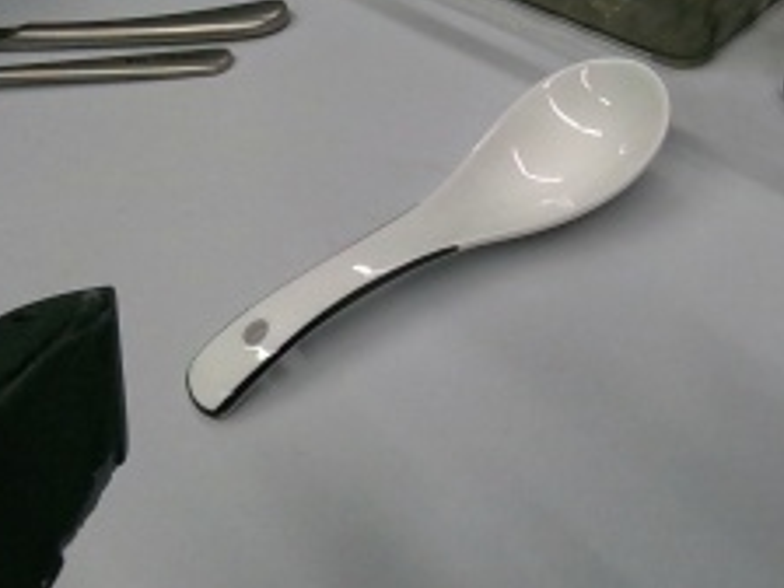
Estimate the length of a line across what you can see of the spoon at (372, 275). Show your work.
Physical size ~ 13.2 cm
Edge pixels: (194, 394), (660, 84)
Size in the image = sqrt((660 - 194)**2 + (394 - 84)**2) = 560 px
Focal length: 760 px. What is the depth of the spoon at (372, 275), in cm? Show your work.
Depth = focal length * physical size / size in the image = 760 * 13.2 / 560 = 17.9 cm
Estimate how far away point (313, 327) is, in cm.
16.9
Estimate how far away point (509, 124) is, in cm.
20.0
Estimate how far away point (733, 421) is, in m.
0.15
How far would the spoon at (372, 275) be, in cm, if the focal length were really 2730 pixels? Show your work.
Depth = focal length * physical size / size in the image = 2730 * 13.2 / 560 = 64.3 cm
